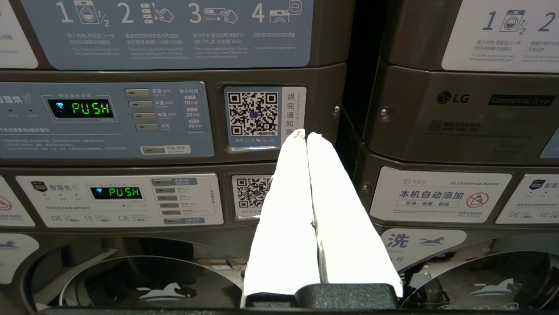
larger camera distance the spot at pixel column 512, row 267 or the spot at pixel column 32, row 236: The spot at pixel column 512, row 267.
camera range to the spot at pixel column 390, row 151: 410 mm.
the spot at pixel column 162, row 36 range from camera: 295 mm.
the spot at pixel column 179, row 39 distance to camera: 298 mm.
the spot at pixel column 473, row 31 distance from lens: 306 mm.
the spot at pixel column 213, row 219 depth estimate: 459 mm.
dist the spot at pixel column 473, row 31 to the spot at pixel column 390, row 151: 171 mm.
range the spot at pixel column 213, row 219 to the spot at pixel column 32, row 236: 313 mm.
